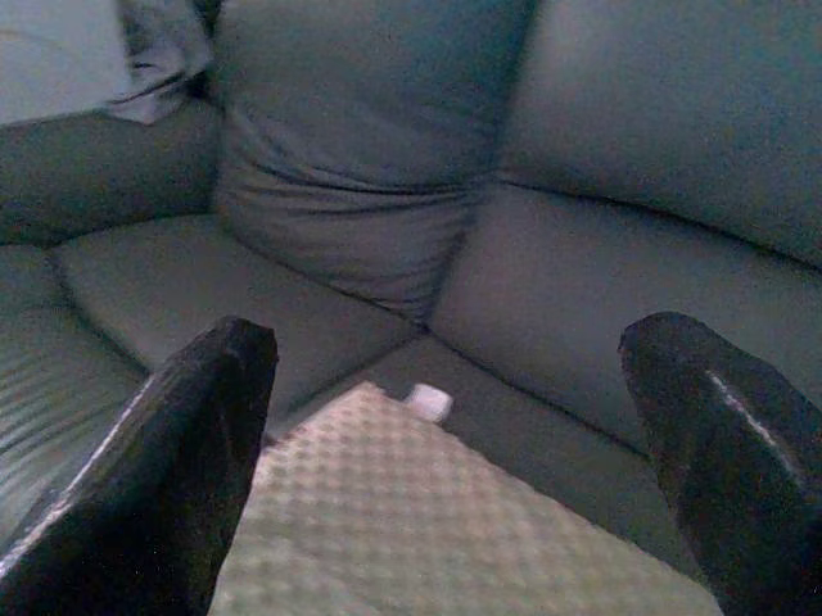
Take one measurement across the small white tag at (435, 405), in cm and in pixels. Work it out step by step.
Actual size ≈ 5.2 cm
Opposite edges: (410, 393), (449, 413)
Size in pixels = √((449 - 410)² + (413 - 393)²) = 44 px
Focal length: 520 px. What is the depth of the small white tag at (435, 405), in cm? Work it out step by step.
Distance from the camera = focal length × actual size / size in pixels = 520 × 5.2 / 44 = 61.5 cm
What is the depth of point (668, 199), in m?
0.576
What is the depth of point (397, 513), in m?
0.421
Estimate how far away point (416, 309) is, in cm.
78.7
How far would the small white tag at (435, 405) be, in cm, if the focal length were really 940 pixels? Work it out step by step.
Distance from the camera = focal length × actual size / size in pixels = 940 × 5.2 / 44 = 111.1 cm
